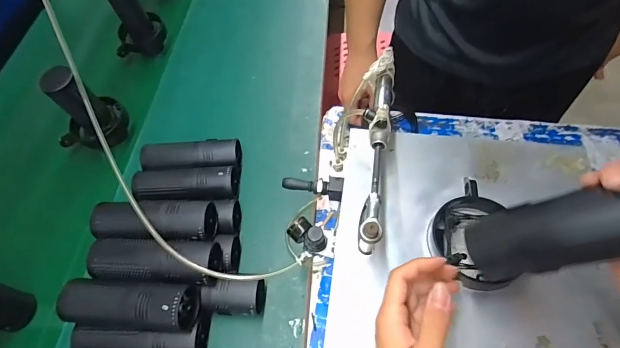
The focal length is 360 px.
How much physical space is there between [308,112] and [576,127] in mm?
502

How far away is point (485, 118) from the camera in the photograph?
0.685 metres

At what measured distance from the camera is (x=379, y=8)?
583 millimetres

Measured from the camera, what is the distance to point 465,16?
55.7cm

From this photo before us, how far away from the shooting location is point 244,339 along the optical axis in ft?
1.621

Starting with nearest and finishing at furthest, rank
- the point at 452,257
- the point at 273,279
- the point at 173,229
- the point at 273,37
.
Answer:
the point at 452,257
the point at 173,229
the point at 273,279
the point at 273,37

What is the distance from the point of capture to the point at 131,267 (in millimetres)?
461

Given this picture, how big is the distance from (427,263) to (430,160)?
172 millimetres

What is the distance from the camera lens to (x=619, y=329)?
13.47 inches

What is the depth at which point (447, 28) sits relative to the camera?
582 mm

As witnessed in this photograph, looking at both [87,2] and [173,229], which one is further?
[87,2]

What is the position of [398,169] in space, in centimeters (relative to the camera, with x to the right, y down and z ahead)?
(11.2, -0.6, 44.9)

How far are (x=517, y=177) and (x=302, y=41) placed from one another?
54.2cm

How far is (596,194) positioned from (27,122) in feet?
3.063

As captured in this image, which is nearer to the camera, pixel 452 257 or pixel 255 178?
pixel 452 257

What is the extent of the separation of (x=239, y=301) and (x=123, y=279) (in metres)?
0.155

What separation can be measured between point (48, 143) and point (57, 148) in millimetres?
27

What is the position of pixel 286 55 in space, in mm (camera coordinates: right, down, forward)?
(-51, -260, 779)

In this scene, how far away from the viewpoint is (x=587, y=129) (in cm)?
65.9

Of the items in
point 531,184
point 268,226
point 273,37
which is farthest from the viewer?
point 273,37

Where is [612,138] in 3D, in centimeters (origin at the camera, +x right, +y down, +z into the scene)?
(55.0, -6.4, 64.7)

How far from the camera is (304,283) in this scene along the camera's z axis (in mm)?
529
